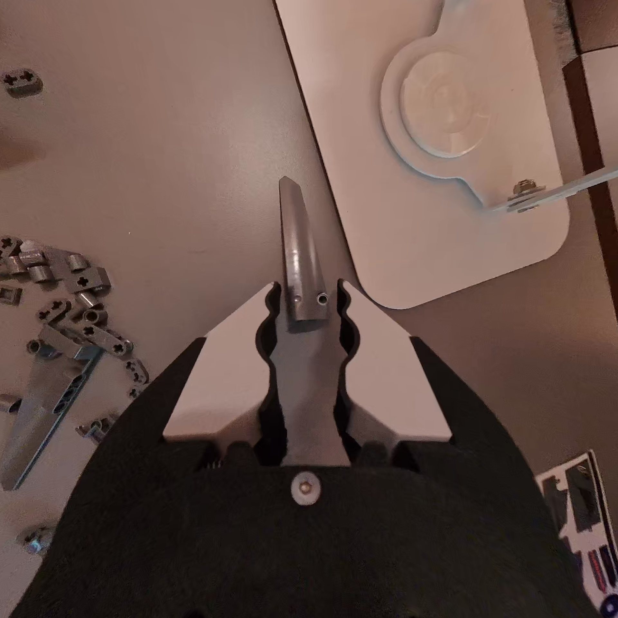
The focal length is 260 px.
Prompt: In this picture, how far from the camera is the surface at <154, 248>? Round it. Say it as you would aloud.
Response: six inches

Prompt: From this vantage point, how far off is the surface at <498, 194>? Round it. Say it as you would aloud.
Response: seven inches

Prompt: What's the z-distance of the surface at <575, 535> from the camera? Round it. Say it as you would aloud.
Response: eight inches

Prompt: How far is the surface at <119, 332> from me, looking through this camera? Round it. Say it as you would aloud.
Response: six inches

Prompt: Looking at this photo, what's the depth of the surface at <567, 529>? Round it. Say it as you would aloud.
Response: eight inches

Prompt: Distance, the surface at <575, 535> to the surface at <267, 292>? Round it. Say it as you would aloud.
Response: twelve inches

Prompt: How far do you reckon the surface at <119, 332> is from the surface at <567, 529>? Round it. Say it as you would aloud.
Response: fourteen inches

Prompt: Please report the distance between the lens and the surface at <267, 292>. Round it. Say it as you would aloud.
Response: five inches

